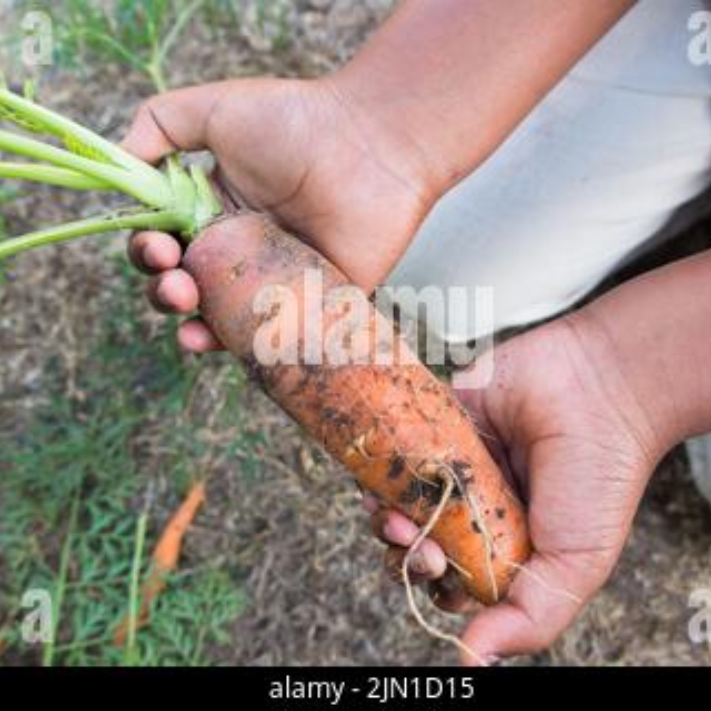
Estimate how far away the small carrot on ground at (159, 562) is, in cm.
65.9
